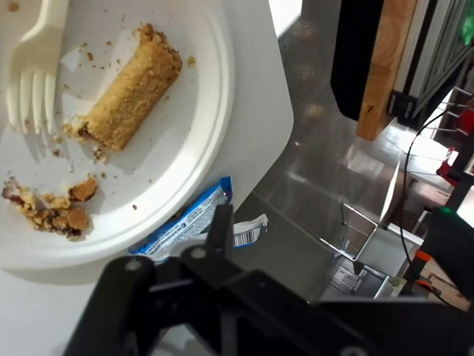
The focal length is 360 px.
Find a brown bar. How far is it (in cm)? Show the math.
Pixel: (132, 94)
Endpoints: (90, 141), (167, 40)
Span in pixels = √((167 - 90)² + (141 - 40)²) = 127 px
True span ≈ 8.5 cm
Depth = focal length × true span / span in pixels = 360 × 8.5 / 127 = 24.1 cm
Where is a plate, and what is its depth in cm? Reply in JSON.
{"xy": [216, 94], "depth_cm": 30.6}
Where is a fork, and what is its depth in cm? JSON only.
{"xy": [39, 57], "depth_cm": 19.2}
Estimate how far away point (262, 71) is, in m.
0.367
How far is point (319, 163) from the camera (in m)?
2.635
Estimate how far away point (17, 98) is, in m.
0.195
